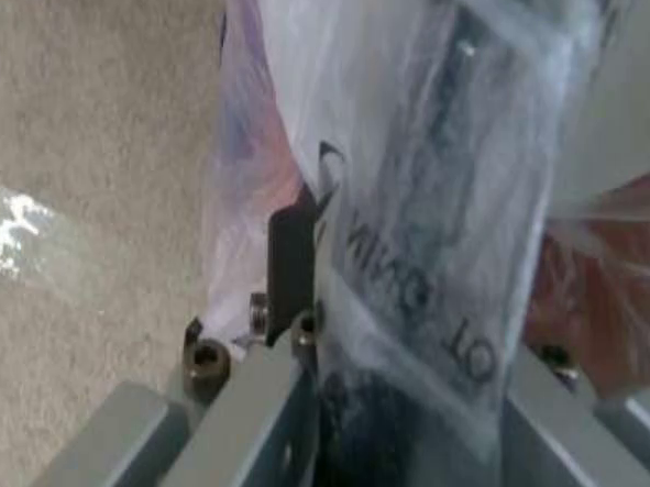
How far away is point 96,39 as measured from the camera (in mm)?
309

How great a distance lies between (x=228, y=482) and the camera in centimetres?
7.4

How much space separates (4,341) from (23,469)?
0.219 ft

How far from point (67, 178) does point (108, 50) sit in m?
0.065

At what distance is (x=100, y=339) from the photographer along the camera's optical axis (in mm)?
339

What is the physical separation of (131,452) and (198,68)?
10.66 inches

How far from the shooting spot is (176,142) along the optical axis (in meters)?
0.327

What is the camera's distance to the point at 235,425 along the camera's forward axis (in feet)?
0.273

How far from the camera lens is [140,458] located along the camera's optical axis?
0.079m

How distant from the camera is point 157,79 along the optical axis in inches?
12.56

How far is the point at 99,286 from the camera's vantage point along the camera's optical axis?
334 mm

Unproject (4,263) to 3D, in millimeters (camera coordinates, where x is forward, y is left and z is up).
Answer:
(322, 200, -10)

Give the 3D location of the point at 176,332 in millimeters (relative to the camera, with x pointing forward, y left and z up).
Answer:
(347, 97, -43)

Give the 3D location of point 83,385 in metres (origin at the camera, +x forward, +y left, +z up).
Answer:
(0.342, 0.157, -0.069)

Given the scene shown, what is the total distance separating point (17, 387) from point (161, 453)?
309 millimetres

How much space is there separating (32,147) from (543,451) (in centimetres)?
31.9

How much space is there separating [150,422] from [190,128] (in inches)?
10.37

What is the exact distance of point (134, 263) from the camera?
33.5cm
